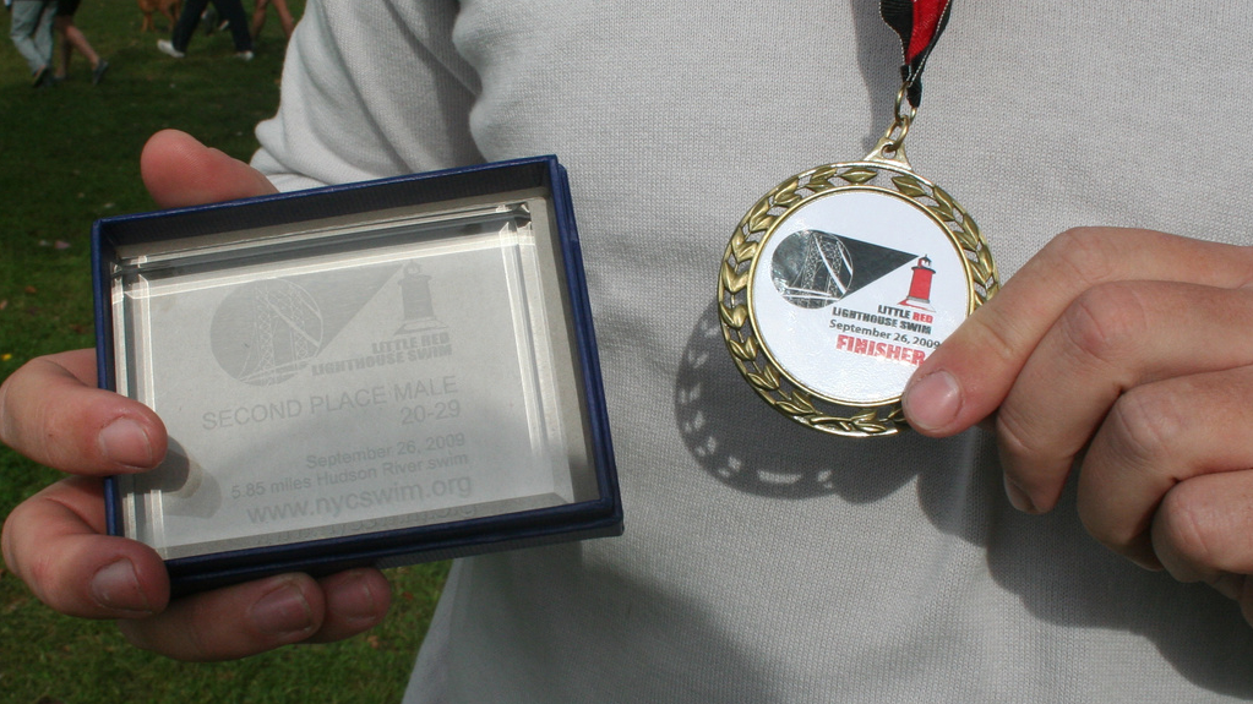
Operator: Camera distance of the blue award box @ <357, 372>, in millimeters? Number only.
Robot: 358
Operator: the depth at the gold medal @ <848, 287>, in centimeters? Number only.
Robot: 32.8
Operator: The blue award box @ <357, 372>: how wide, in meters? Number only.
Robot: 0.128
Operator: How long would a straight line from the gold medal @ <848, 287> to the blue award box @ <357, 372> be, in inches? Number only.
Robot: 5.0
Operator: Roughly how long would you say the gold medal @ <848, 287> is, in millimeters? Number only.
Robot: 78
